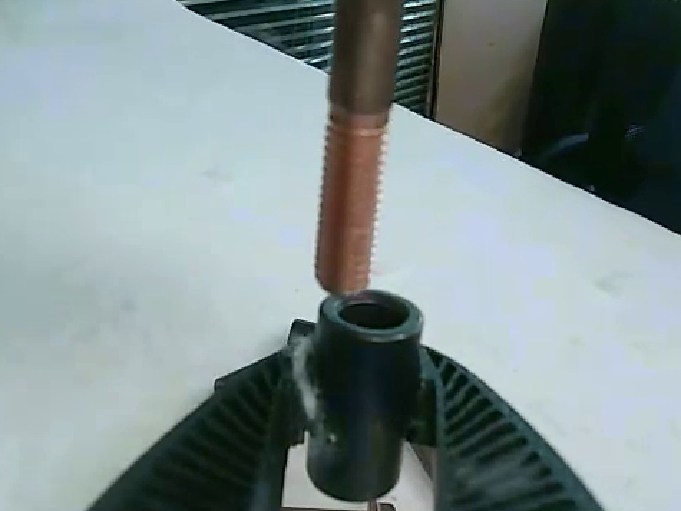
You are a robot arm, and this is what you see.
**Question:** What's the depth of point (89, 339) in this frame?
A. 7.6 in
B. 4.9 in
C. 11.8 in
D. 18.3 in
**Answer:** C. 11.8 in

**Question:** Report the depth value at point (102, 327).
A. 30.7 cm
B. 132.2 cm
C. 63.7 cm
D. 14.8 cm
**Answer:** A. 30.7 cm

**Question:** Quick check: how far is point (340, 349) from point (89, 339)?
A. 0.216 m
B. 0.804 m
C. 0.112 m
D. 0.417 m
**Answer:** A. 0.216 m

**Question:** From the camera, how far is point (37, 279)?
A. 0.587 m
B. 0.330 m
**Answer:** B. 0.330 m

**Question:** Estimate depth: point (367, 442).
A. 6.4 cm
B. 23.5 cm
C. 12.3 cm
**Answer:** C. 12.3 cm

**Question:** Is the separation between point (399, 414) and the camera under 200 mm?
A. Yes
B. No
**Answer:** A. Yes

